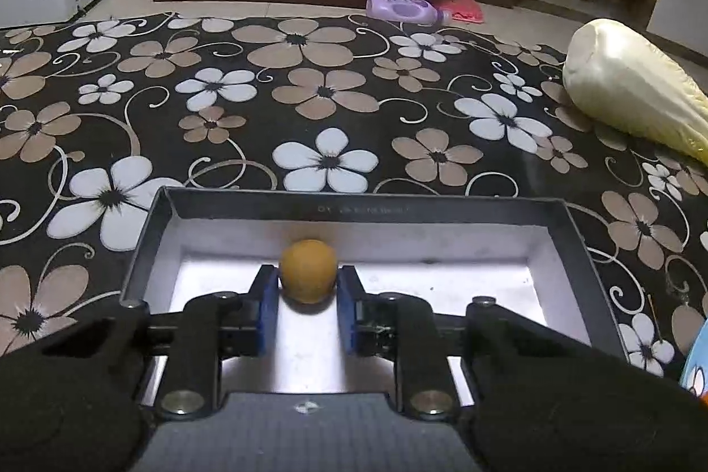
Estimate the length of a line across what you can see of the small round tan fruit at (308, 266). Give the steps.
Actual size ≈ 2.6 cm
Opposite edges: (308, 239), (308, 304)
Size in pixels = 304 - 239 = 65 px
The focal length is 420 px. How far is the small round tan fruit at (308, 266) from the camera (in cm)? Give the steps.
Depth = focal length * actual size / size in pixels = 420 * 2.6 / 65 = 16.8 cm
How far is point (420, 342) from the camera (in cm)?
8.1
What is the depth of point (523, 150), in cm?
25.8
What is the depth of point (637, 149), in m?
0.275
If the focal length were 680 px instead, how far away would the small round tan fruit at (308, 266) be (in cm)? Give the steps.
Depth = focal length * actual size / size in pixels = 680 * 2.6 / 65 = 27.2 cm
